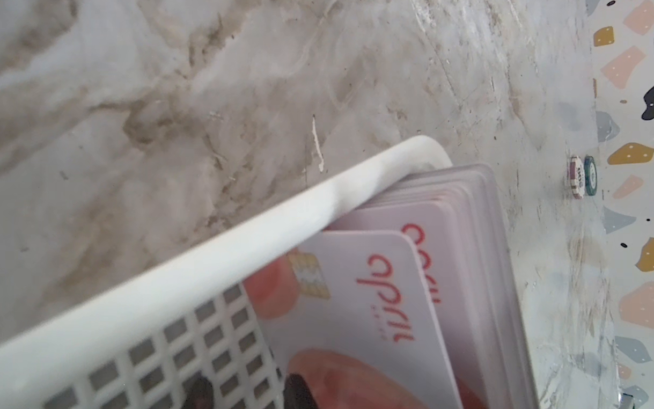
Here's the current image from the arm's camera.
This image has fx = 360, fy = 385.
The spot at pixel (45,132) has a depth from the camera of 68 millimeters.
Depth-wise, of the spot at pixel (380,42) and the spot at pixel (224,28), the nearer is the spot at pixel (224,28).
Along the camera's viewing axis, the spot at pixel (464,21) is 236 millimeters out.
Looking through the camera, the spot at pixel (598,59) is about 558 millimeters away.
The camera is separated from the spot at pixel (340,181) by 79 millimeters.
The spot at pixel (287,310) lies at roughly 96 millimeters from the camera.
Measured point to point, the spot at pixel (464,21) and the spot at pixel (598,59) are 423 millimeters apart.
